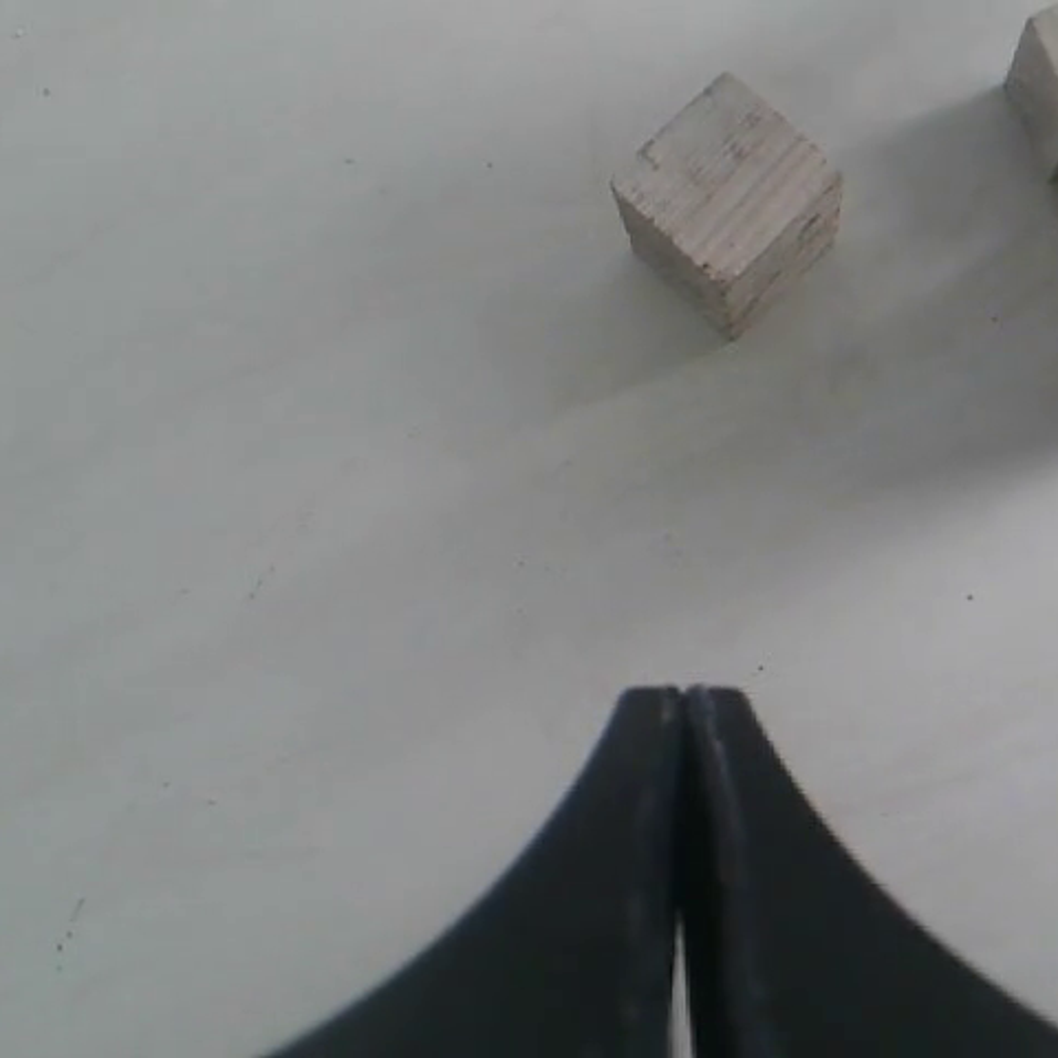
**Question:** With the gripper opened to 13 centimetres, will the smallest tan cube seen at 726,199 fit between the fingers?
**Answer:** Yes.

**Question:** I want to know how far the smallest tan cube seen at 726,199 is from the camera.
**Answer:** 0.319 metres.

